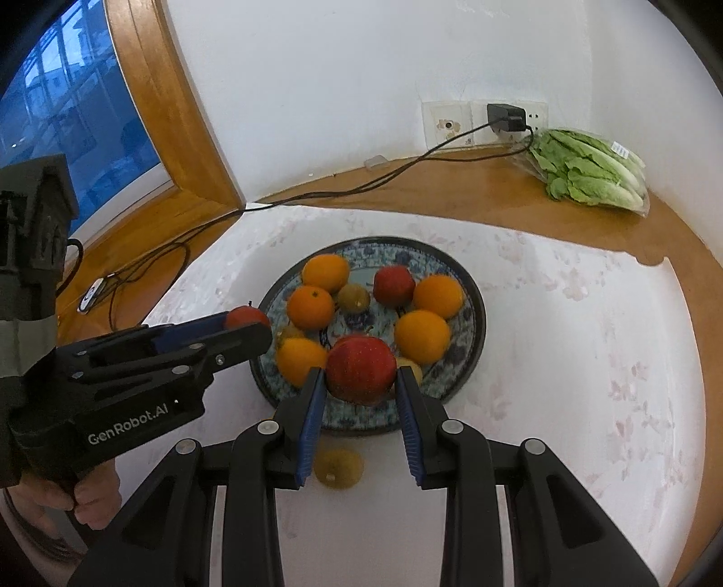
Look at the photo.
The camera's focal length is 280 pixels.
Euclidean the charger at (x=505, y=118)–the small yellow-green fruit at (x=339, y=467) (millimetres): 468
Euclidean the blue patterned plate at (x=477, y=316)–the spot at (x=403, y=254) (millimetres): 92
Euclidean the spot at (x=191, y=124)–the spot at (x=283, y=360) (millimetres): 395
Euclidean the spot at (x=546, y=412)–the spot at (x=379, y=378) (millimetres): 122
